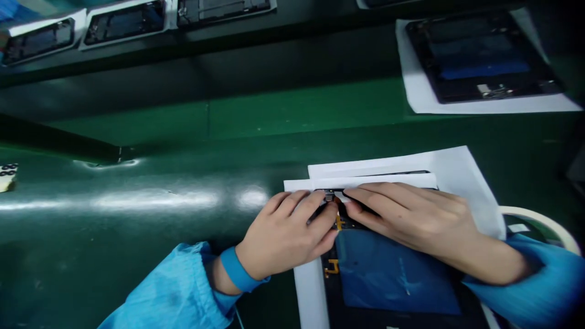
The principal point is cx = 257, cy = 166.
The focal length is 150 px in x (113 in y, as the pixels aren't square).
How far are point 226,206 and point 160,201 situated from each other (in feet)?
0.39

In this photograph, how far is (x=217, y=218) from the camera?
231 mm

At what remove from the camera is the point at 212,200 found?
0.24 meters

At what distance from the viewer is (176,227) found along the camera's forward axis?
0.778 feet

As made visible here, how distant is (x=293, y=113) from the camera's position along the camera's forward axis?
0.27 metres

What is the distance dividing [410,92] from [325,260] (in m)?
0.37

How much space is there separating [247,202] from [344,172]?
0.514ft

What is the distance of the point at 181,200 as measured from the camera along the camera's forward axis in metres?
0.25

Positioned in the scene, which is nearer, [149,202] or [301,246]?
[301,246]

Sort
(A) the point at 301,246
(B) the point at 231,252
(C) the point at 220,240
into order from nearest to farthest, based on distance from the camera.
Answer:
1. (A) the point at 301,246
2. (B) the point at 231,252
3. (C) the point at 220,240

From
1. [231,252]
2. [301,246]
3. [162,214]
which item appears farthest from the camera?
[162,214]

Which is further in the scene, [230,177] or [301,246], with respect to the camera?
[230,177]

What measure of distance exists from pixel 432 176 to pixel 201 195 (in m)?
0.34

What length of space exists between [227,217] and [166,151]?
194 millimetres

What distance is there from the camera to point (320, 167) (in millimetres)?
226

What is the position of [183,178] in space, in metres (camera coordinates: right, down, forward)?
(-0.130, 0.027, 0.260)

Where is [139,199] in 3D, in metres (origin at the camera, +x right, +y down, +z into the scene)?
(-0.208, 0.078, 0.260)

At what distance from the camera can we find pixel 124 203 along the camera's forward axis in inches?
10.36

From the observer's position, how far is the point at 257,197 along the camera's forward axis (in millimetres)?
231

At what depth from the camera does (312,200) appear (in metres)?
0.17

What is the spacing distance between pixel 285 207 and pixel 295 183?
0.201 feet

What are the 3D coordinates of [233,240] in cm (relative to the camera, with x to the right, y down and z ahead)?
(-3.5, 14.6, 22.0)

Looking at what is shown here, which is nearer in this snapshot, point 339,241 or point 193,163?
point 339,241
